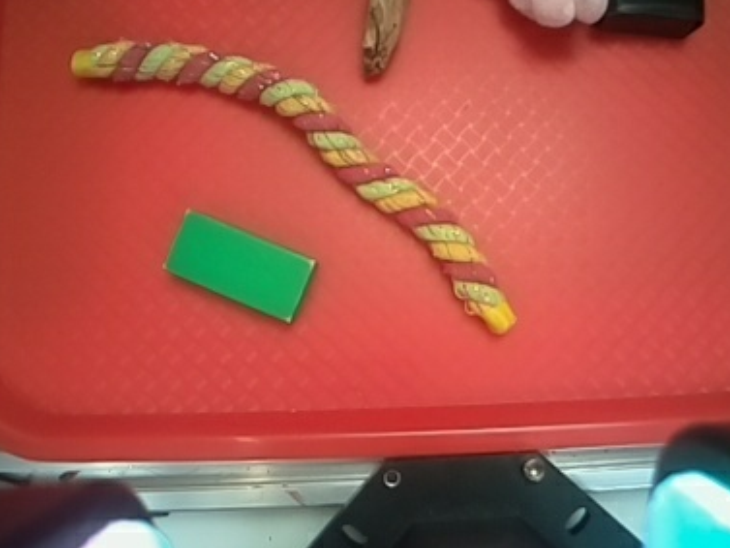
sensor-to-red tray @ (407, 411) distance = 0.279 metres
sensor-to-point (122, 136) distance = 0.300 metres
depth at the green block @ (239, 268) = 0.277 metres
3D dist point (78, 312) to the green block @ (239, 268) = 0.081 metres
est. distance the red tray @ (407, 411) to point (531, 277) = 0.080 metres
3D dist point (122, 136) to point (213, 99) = 0.045 metres
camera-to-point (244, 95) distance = 0.283 metres
